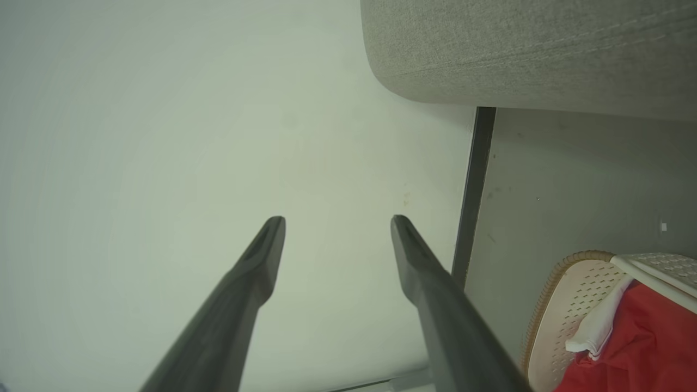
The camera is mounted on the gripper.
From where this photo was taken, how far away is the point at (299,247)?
68.1 cm.
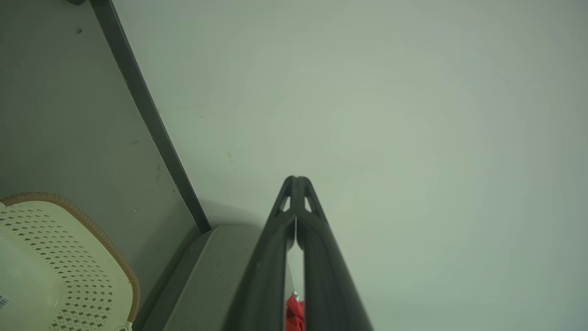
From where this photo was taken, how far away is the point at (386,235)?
79.0 cm.
